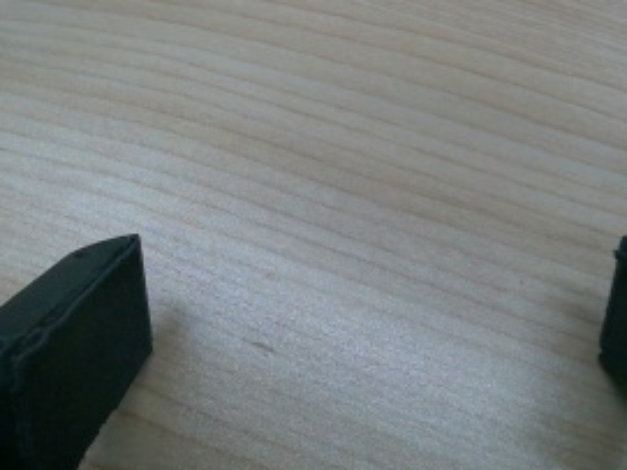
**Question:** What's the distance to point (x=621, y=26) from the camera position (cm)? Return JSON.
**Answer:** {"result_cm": 13.3}

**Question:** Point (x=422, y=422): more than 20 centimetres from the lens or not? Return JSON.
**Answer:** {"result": false}

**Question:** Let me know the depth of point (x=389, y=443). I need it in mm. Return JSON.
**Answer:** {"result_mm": 90}

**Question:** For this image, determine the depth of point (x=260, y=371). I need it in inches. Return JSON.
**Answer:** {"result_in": 3.8}

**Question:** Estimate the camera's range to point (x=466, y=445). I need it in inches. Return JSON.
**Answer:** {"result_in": 3.5}

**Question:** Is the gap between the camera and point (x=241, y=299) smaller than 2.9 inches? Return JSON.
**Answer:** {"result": false}

